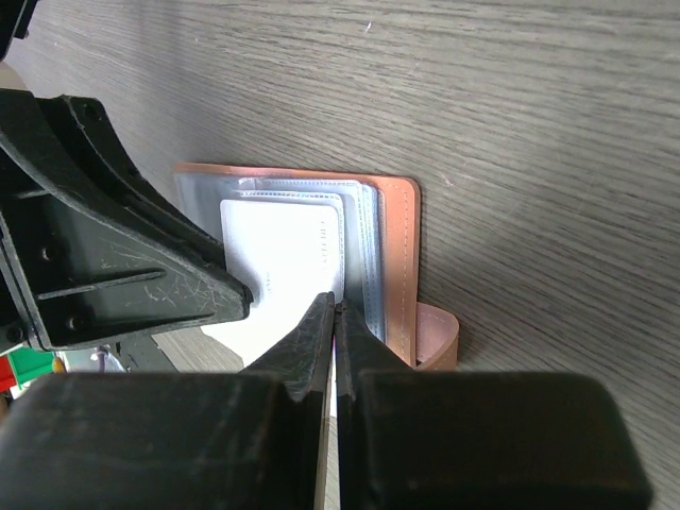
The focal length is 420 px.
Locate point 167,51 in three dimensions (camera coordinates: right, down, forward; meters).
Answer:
(-0.090, -0.105, 0.213)

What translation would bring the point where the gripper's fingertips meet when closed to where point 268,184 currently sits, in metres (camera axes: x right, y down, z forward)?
(-0.027, -0.047, 0.020)

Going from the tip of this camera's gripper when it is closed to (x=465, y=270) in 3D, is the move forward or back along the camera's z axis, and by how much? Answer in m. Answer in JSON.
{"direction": "back", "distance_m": 0.028}

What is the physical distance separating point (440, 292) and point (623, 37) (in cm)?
7.7

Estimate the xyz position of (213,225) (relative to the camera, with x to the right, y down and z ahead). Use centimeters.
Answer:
(-6.5, -1.5, 20.9)

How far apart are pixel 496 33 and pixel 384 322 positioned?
0.092 metres

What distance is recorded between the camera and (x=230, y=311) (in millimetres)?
160

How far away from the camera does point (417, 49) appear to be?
114 millimetres

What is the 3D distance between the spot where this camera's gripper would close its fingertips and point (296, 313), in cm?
2.8

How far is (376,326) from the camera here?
0.145 m

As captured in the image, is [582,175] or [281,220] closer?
[582,175]

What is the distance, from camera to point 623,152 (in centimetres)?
8.7

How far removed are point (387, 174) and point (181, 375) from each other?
4.25 inches

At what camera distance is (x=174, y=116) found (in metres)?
0.226

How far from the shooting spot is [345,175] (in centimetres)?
14.4

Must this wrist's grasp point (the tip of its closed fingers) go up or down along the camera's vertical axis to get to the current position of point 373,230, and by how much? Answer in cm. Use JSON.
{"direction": "up", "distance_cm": 2.6}

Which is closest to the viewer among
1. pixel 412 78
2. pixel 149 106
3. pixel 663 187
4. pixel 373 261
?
pixel 663 187

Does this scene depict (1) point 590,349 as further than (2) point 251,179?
No

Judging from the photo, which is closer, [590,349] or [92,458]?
[92,458]

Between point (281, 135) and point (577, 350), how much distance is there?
126 millimetres

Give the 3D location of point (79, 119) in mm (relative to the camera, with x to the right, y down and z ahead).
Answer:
(-110, -56, 172)

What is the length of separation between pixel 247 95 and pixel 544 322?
0.142 meters

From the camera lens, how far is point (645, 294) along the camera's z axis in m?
0.090

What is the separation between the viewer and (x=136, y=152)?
0.910 feet

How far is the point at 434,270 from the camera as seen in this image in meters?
0.130

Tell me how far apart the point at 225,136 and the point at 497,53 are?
133 mm

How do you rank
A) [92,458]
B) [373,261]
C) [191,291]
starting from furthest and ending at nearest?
[191,291] → [373,261] → [92,458]
